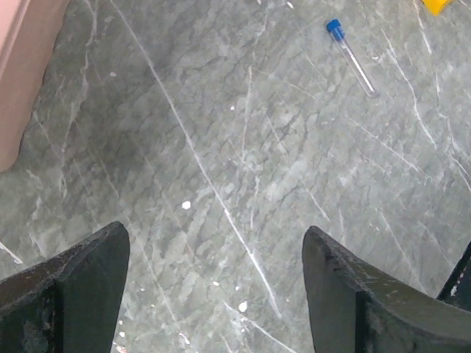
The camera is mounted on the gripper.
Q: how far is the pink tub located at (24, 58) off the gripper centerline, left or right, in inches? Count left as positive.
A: 5.1
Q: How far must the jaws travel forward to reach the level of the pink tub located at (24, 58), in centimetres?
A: 15.5
